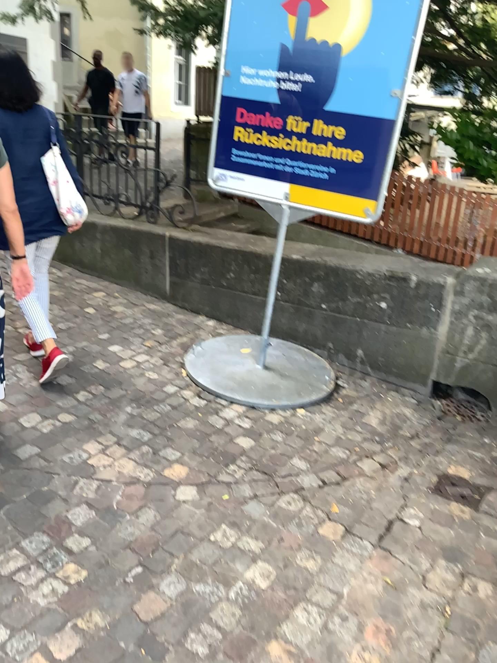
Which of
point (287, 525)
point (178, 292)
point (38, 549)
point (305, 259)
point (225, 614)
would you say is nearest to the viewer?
point (225, 614)

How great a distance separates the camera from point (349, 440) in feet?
9.18

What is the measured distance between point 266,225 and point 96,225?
1.46 m

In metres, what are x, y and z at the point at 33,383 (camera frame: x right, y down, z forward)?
(-1.15, 0.32, 2.96)

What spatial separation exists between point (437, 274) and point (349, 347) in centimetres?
75

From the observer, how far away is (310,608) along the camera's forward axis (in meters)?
1.77

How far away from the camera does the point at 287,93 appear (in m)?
2.92

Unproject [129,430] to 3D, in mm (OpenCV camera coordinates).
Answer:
(-570, 510, 2664)

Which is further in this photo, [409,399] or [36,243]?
[409,399]

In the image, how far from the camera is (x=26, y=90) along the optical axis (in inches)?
108

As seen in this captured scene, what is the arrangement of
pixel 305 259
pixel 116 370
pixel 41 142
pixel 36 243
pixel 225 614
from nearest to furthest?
pixel 225 614, pixel 36 243, pixel 41 142, pixel 116 370, pixel 305 259

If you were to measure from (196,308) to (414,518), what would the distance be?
2.41 m

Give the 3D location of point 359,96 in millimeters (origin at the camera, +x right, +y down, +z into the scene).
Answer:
(556, -1131, 2732)

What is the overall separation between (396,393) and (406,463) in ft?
2.65

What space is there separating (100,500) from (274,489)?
717 mm

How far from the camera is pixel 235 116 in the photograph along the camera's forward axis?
3.12m

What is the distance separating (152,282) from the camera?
4.39m

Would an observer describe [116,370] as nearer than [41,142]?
No

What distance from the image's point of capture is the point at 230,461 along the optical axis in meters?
2.52

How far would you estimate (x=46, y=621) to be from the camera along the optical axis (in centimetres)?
164

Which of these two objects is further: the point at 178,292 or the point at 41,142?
the point at 178,292

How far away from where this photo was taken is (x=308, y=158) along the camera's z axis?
2953 mm

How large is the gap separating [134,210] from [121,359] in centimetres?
169
